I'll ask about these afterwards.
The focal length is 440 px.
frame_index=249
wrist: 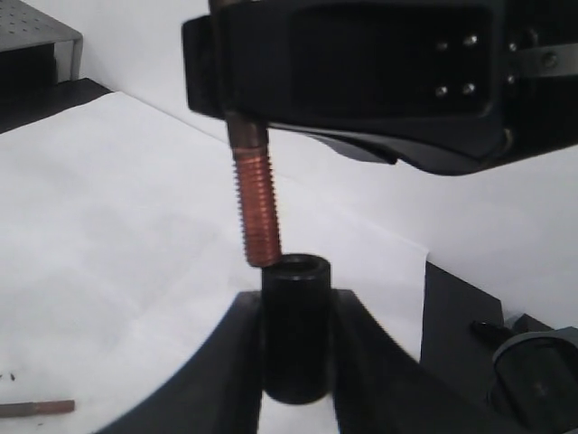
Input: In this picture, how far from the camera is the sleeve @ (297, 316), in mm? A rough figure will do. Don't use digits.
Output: one hundred four millimetres
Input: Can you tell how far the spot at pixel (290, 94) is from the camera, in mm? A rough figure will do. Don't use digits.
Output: ninety-eight millimetres
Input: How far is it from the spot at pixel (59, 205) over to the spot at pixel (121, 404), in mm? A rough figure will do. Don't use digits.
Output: two hundred forty-six millimetres
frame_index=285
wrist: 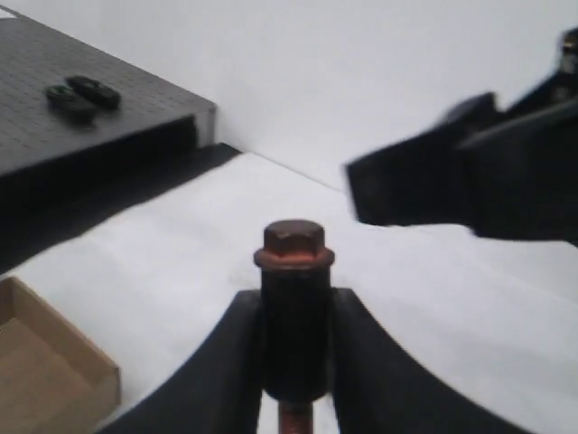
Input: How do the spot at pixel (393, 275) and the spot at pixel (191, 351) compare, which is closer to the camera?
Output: the spot at pixel (191, 351)
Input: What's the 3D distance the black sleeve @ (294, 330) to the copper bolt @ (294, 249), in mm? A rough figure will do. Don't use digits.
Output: nineteen millimetres
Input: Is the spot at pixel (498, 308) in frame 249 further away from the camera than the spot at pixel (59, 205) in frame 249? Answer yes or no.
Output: yes
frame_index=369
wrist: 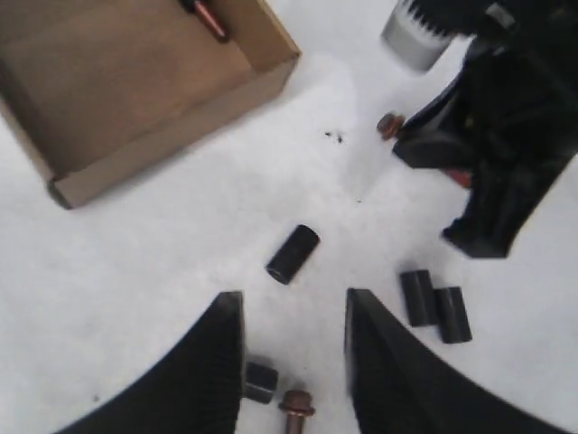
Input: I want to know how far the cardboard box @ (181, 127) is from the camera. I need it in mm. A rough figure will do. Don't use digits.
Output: two hundred forty-two millimetres
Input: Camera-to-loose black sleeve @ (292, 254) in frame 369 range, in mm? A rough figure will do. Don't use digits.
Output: two hundred sixty-six millimetres
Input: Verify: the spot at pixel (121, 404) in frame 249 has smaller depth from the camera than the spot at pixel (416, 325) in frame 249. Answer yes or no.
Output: yes
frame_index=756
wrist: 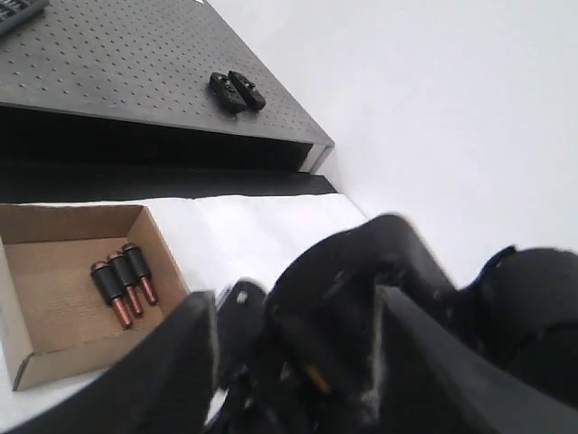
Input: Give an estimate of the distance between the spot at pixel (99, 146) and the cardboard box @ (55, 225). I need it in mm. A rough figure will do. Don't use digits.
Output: one hundred seventy-two millimetres
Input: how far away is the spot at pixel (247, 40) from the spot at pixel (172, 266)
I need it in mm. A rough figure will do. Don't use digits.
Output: seven hundred fifty-five millimetres
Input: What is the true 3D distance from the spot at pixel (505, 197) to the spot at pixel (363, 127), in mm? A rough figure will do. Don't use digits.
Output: two hundred eighty-five millimetres
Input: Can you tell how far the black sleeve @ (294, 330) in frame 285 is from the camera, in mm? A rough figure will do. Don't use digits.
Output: one hundred five millimetres
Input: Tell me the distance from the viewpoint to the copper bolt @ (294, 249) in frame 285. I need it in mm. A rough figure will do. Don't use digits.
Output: one hundred six millimetres
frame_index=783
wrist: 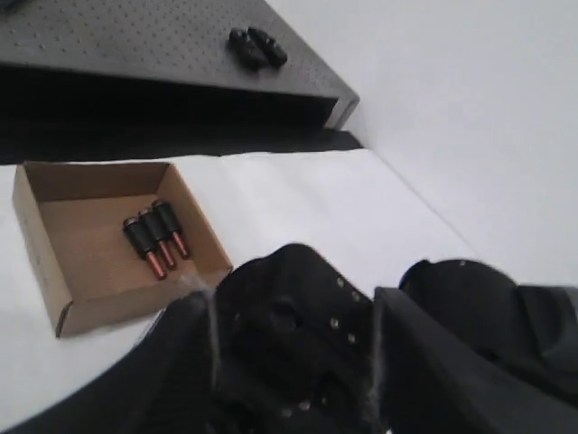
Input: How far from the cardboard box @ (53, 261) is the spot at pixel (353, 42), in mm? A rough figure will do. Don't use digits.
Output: seven hundred millimetres
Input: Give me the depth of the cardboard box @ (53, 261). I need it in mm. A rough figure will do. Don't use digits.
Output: three hundred thirty-seven millimetres
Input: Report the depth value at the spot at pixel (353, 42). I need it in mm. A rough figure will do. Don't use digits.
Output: eight hundred sixty-six millimetres
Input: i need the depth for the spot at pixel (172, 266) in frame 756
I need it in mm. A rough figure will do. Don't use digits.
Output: four hundred forty-nine millimetres
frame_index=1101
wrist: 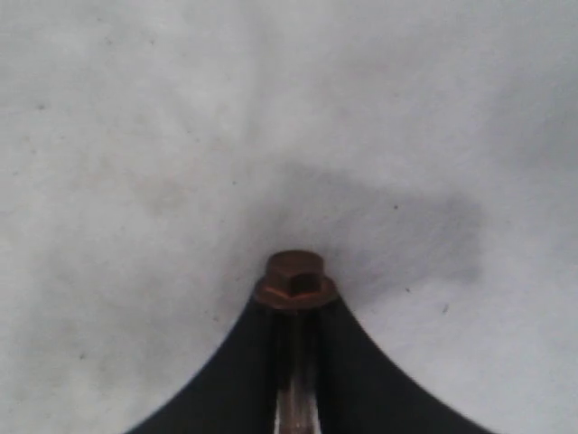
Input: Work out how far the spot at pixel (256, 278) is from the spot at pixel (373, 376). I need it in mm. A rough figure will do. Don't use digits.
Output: fifty millimetres
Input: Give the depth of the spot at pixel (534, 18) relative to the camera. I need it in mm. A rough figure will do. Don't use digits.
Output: one hundred sixteen millimetres
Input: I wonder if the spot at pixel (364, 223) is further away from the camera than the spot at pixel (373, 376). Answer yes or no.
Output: yes
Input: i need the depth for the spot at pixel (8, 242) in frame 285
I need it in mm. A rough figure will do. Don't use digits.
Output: five hundred twenty-two millimetres
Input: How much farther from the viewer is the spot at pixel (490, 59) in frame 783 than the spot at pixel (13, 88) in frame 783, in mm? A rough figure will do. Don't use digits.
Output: one hundred ninety-one millimetres
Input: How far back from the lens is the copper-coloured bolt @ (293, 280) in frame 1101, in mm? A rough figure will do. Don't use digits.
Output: one hundred ten millimetres
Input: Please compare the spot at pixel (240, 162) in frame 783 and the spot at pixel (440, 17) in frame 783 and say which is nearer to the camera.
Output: the spot at pixel (240, 162) in frame 783
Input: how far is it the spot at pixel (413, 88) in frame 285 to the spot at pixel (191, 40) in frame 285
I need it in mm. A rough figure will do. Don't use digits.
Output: four hundred five millimetres
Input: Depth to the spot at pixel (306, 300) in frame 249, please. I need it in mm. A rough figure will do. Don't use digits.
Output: one hundred four millimetres
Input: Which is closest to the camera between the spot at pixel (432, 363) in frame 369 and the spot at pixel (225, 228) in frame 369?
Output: the spot at pixel (432, 363) in frame 369
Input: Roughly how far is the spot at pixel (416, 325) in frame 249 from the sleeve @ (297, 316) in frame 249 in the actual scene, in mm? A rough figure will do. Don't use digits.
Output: five hundred twenty-two millimetres
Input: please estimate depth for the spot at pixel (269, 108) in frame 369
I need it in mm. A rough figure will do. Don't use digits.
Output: three hundred two millimetres
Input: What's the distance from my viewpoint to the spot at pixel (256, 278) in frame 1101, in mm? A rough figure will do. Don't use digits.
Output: one hundred nineteen millimetres
